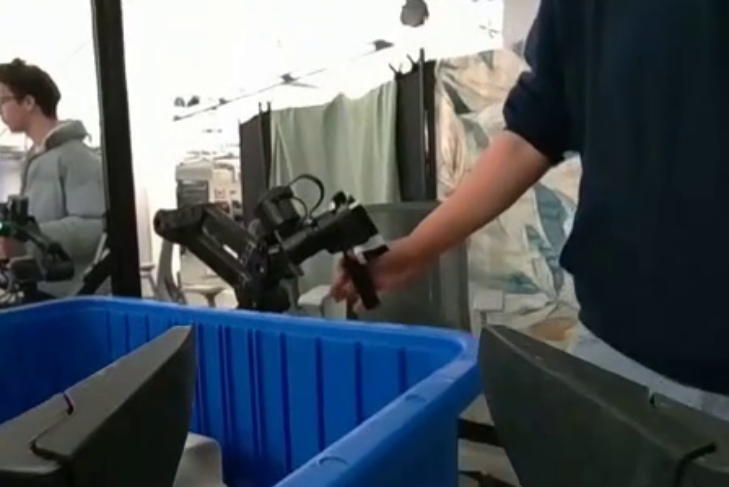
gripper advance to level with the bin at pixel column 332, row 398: 21.4 centimeters
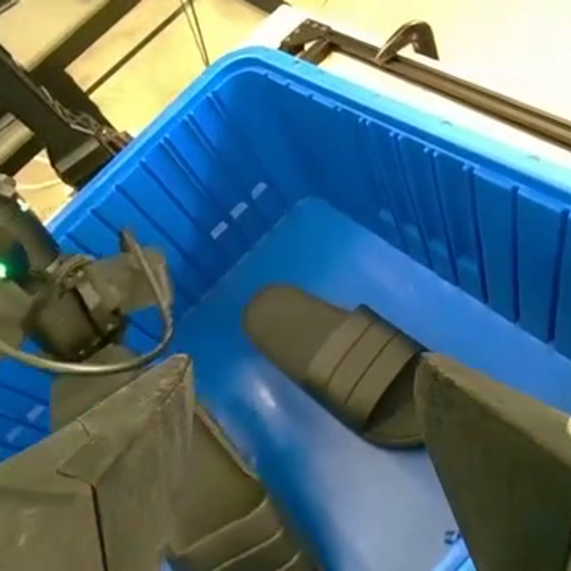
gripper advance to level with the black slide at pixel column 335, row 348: 32.2 centimeters
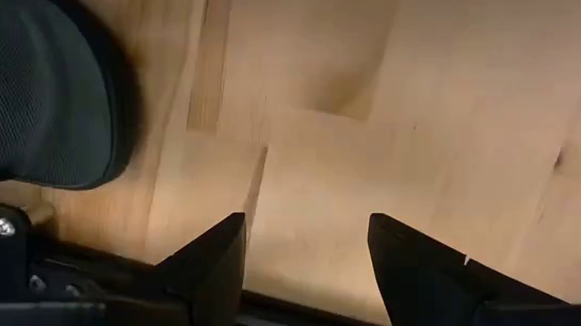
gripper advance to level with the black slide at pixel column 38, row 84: 6.9 centimeters
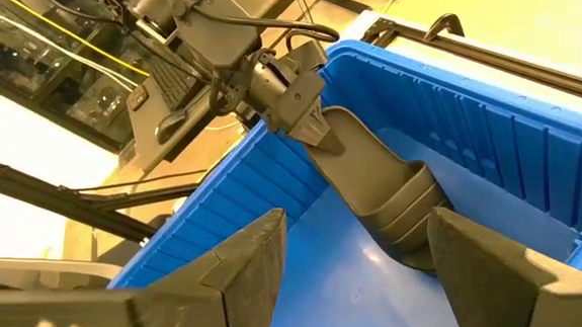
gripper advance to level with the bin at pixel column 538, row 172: 24.4 centimeters
